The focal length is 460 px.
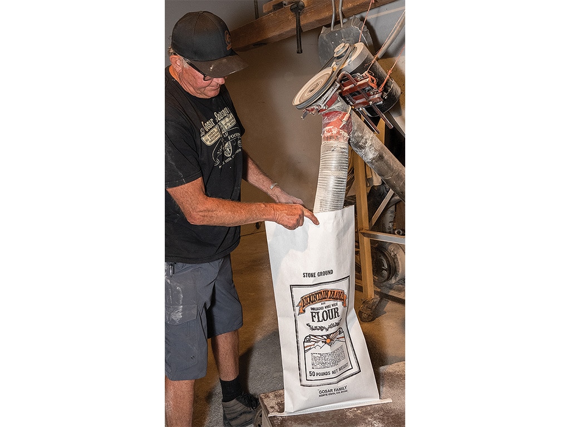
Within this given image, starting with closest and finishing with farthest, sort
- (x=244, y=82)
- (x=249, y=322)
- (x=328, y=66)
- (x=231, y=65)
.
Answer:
(x=231, y=65), (x=328, y=66), (x=249, y=322), (x=244, y=82)

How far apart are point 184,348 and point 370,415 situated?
2.02 feet

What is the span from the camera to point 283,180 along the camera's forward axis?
4473 mm

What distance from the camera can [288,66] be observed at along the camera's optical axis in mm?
4215

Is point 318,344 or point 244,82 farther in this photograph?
point 244,82

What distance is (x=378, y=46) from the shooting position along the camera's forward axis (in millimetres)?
1901

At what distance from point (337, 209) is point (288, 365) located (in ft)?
1.67

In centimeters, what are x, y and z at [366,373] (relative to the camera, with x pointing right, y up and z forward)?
(26, -52, 149)

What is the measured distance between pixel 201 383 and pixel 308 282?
0.98 metres

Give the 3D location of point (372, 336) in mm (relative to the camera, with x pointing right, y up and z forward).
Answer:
(458, -642, 2424)

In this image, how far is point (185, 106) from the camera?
135 cm

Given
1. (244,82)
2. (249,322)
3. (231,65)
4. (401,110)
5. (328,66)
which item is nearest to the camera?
(231,65)

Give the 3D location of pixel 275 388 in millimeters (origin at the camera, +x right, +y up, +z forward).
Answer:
(-39, -753, 1994)

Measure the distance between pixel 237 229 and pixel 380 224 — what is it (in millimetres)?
1388

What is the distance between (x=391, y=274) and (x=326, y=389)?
1.30 meters

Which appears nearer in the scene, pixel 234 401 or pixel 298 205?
pixel 298 205

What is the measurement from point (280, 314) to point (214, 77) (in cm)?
72

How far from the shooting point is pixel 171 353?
56.1 inches

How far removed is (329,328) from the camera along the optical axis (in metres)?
1.40

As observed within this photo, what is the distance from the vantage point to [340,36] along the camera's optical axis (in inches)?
76.0

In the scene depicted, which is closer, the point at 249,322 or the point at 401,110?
the point at 401,110

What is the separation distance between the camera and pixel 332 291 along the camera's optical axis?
1.38 metres

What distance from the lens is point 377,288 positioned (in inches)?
109
